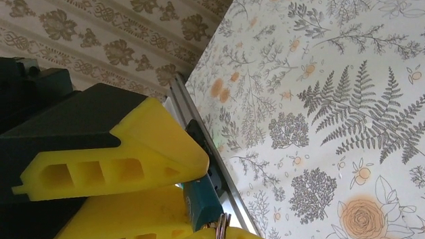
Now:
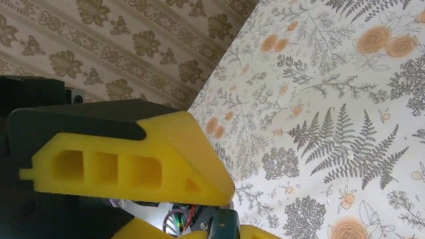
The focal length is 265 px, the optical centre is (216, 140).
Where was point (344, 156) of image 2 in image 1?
[361, 123]
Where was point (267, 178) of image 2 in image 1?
[274, 147]
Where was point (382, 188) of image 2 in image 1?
[404, 162]
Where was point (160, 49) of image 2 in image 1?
[159, 3]
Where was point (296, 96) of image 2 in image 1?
[308, 52]
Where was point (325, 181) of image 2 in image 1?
[338, 152]
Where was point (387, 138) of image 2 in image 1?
[415, 102]
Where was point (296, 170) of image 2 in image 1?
[305, 139]
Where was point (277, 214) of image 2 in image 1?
[283, 186]
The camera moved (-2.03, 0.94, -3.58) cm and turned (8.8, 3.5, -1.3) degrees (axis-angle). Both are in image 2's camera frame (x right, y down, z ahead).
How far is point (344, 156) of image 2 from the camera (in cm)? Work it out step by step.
In image 1: (361, 123)
Lens distortion: small
Corrected for the turn = (361, 123) rotated by (-8.8, -3.5, 1.3) degrees = (341, 167)
Disparity in y = 167 - 156 = 11 px
Pixels from centre = 167 - 140 = 27 px
Depth = (focal length * move down - pixels from centre * move ahead) / disparity = (265 * 0.94 - 27 * (-3.58)) / 11 = (249.1 - (-96.66)) / 11 = 345.76 / 11 = 31.4 cm
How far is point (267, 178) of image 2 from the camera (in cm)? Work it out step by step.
In image 1: (274, 147)
Lens distortion: small
Corrected for the turn = (274, 147) rotated by (-8.8, -3.5, 1.3) degrees = (257, 189)
Disparity in y = 189 - 178 = 11 px
Pixels from centre = 189 - 140 = 49 px
Depth = (focal length * move down - pixels from centre * move ahead) / disparity = (265 * 0.94 - 49 * (-3.58)) / 11 = (249.1 - (-175.42)) / 11 = 424.52 / 11 = 38.6 cm
